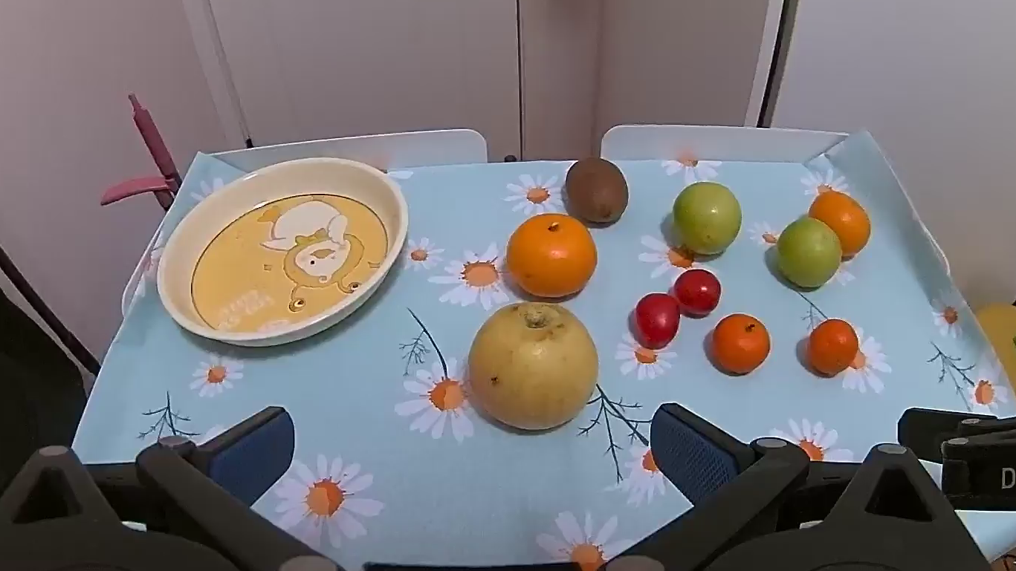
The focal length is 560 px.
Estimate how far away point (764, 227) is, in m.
0.43
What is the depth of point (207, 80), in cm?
128.4
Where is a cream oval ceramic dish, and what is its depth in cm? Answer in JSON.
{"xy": [279, 255], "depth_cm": 42.8}
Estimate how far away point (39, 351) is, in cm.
54.1
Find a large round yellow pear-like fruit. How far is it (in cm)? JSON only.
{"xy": [535, 361], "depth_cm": 28.5}
